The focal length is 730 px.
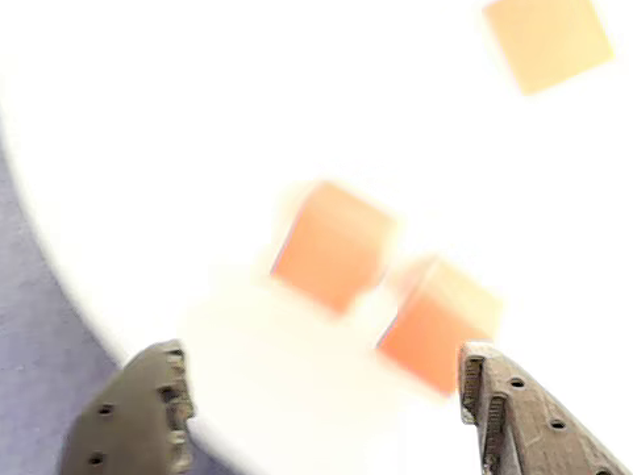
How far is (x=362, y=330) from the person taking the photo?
180 mm

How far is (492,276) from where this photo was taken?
166 millimetres

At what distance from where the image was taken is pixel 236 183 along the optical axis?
0.585 ft

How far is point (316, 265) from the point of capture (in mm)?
178

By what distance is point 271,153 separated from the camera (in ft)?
0.57

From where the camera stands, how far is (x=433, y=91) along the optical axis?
0.16 m

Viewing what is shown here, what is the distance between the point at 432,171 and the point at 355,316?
42 millimetres

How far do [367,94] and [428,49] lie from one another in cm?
1.8

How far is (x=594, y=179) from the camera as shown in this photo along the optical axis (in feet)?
0.50

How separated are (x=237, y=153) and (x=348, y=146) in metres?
0.03

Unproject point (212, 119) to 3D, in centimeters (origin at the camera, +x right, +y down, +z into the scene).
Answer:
(-2.6, -2.9, 17.4)

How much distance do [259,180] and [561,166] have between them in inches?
2.84

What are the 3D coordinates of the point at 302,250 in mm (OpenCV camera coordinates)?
(-4, 3, 178)

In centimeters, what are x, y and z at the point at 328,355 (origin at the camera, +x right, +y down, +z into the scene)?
(0.3, 3.0, 18.2)

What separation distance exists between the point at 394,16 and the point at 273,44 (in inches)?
1.17

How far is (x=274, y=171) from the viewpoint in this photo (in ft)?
0.57

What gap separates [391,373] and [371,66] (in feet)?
0.25

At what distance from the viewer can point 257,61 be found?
0.17 m
